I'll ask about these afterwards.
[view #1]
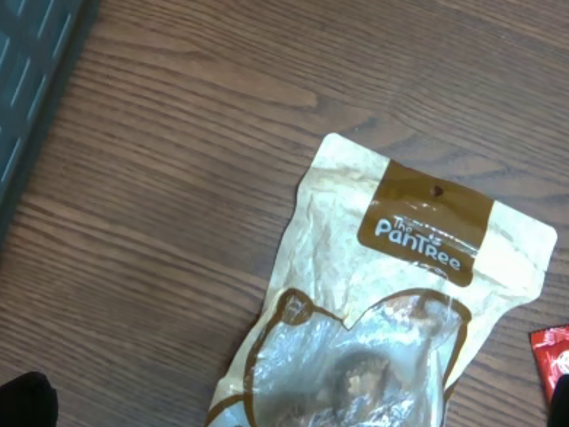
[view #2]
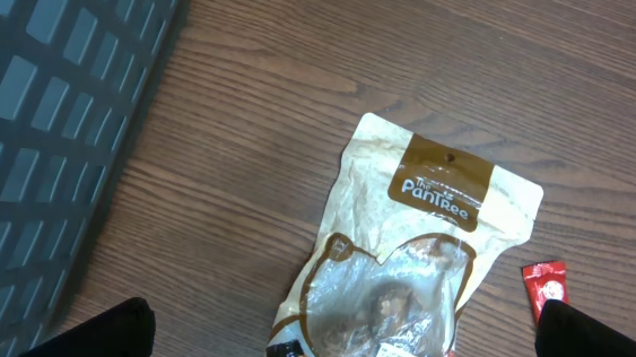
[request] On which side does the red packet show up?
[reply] right
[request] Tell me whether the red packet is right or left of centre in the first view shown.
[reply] right
